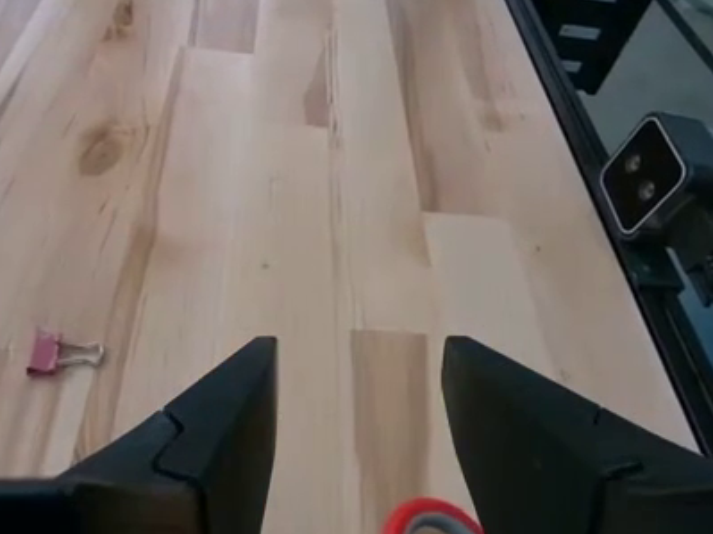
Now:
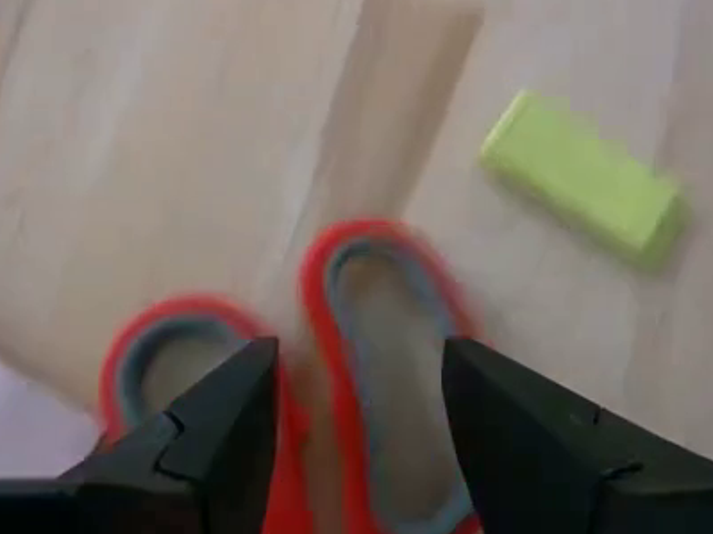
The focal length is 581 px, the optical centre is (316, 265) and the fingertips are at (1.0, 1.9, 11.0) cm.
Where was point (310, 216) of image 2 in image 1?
[367, 511]
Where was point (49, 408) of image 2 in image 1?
out of view
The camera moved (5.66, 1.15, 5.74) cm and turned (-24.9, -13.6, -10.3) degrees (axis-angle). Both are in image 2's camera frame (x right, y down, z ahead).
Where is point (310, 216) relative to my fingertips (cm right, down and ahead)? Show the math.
Same point in image 1: (367, 511)
Lens distortion: small
Corrected for the turn = (367, 511) rotated by (24.9, 13.6, 10.3) degrees = (481, 267)
Shift in x = 481 - 310 = 171 px
Pixels from centre = 481 - 316 = 165 px
Depth = (focal length * move right - pixels from centre * move ahead) / shift = (581 * 5.66 - 165 * 5.74) / 171 = (3288.46 - 947.1) / 171 = 2341.36 / 171 = 13.7 cm
Right of the camera = (x - centre x) * depth / focal length = (310 - 316) * 13.7 / 581 = -0.1 cm
Down from the camera = (y - centre y) * depth / focal length = (216 - 265) * 13.7 / 581 = -1.2 cm
Offset = (right, down, depth) - fingertips = (-0.1, -1.2, 13.7) - (1.0, 1.9, 11.0) = (-1.1, -3.1, 2.7) cm
Between the fingers? no
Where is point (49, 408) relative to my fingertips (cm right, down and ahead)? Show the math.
Same point in image 1: out of view, so can't triangulate
Estimated depth ≈ 12.2 cm
Right of the camera = (x - centre x) * depth / focal length = (49 - 316) * 12.2 / 581 = -5.6 cm
Down from the camera = (y - centre y) * depth / focal length = (408 - 265) * 12.2 / 581 = 3.0 cm
Offset = (right, down, depth) - fingertips = (-5.6, 3.0, 12.2) - (1.0, 1.9, 11.0) = (-6.6, 1.1, 1.2) cm
Between the fingers? no
